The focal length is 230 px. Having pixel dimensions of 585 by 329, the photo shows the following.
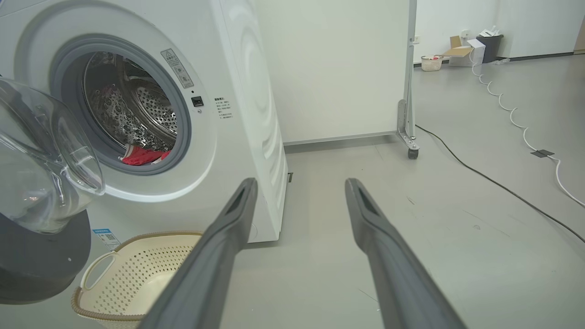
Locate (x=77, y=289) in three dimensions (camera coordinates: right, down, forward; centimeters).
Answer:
(-45.2, 22.3, 45.0)

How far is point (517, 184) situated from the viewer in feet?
2.55

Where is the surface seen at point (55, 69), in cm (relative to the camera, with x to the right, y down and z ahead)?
(-50.1, -23.8, 44.8)

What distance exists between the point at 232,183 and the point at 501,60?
10.377ft

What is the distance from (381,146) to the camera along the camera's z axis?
116.0 centimetres

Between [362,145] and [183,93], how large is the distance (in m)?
0.94

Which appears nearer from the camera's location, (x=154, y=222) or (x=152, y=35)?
(x=152, y=35)

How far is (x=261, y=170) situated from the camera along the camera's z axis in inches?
22.24

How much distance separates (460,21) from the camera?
7.659 feet

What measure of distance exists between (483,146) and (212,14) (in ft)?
3.92

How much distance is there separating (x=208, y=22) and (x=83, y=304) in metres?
0.60

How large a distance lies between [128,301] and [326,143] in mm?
1078

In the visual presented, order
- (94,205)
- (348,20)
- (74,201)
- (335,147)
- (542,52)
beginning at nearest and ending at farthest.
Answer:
(74,201) → (94,205) → (348,20) → (335,147) → (542,52)

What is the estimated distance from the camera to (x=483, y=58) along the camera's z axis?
7.500 ft

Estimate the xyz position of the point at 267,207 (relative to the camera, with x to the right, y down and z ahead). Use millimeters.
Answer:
(-71, 68, 610)

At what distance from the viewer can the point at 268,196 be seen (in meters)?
0.62

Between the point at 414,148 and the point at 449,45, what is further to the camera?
the point at 449,45

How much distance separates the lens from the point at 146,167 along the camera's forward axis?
0.57 meters

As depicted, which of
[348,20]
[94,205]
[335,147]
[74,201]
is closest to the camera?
[74,201]

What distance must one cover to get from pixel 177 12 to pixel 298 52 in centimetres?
62.9

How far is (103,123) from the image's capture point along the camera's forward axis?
1.856 feet

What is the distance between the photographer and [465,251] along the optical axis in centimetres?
59.2

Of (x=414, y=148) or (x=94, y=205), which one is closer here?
(x=94, y=205)
